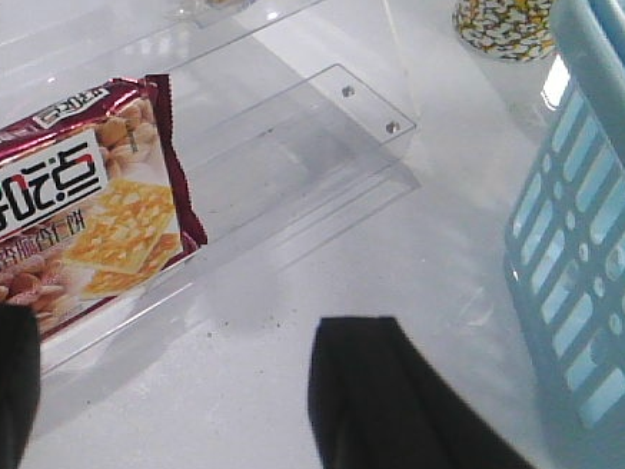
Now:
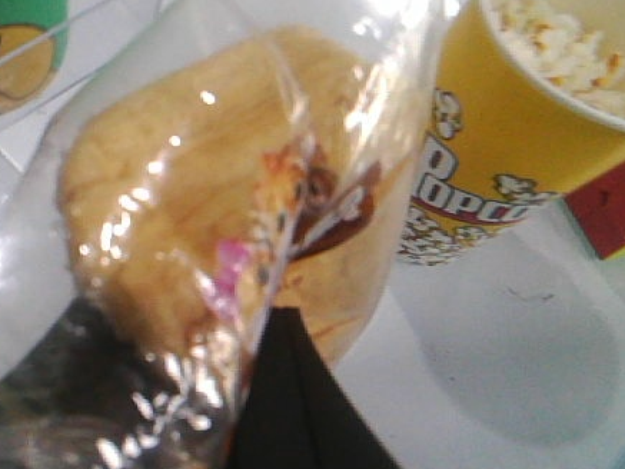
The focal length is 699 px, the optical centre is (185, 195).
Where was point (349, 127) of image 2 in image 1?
out of view
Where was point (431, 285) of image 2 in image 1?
[518, 73]
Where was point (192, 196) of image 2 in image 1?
out of view
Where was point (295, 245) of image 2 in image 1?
out of view
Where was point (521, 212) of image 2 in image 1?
out of view
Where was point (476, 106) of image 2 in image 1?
out of view
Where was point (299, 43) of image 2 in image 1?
out of view
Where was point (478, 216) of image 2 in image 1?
out of view
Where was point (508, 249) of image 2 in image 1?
hidden
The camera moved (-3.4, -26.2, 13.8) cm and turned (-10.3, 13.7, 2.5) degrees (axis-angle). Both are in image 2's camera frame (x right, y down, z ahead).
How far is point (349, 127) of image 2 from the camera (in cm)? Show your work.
In image 1: out of view, so can't triangulate
Depth ~ 12.9 cm
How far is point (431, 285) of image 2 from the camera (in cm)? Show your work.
In image 1: (518, 73)
Lens distortion: small
Corrected for the turn = (518, 73) rotated by (10.3, -13.7, -2.5) degrees = (333, -58)
Disparity in y = -58 - 285 = -343 px
Pixels from centre = -58 - 195 = -253 px
Depth = (focal length * move down - pixels from centre * move ahead) / disparity = (699 * (-26.2) - (-253) * 13.8) / (-343) = (-18313.8 - (-3491.4)) / (-343) = -14822.4 / (-343) = 43.2 cm
